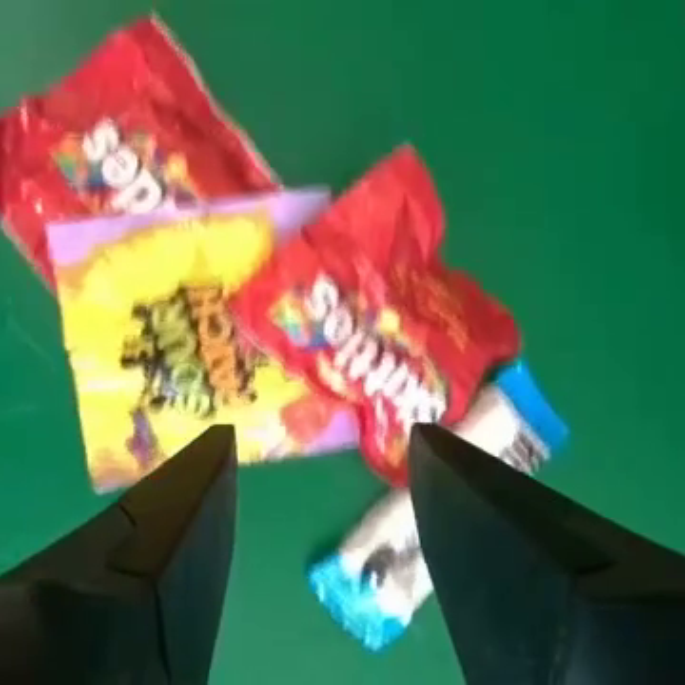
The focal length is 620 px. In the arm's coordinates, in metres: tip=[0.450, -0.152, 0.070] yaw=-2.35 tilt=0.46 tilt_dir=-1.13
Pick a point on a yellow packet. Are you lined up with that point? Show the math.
Yellow packet: pixel (168, 343)
Where the gripper would land: (270, 434)
Error right in the image ≈ -0.030 m
Error up in the image ≈ 0.026 m
Image right, in the arm's axes = (cos(yaw), sin(yaw)) = (cos(-2.35), sin(-2.35)) = (-0.703, -0.711)
Image up, in the arm's axes = (-sin(yaw), cos(yaw)) = (0.711, -0.703)
Move = error right × image right + error up × image up = -0.030 × (-0.703, -0.711) + 0.026 × (0.711, -0.703) = (0.040, 0.003) m
Goal = tip + move = (0.450, -0.152) + (0.040, 0.003) = (0.490, -0.149) m
Distance to move = √(0.040² + 0.003²) = 0.040 m
Lined up (within 0.02 m)? 0.040 ≥ 0.02, so no
